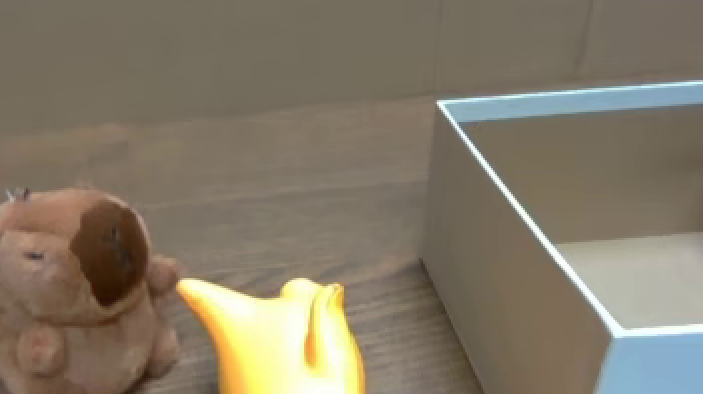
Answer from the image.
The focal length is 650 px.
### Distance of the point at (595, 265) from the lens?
41.0cm

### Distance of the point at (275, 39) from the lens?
58.0cm

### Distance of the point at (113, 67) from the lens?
55.5cm

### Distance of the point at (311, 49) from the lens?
59.2cm

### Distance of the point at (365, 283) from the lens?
39.1cm

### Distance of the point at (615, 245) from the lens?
42.8cm

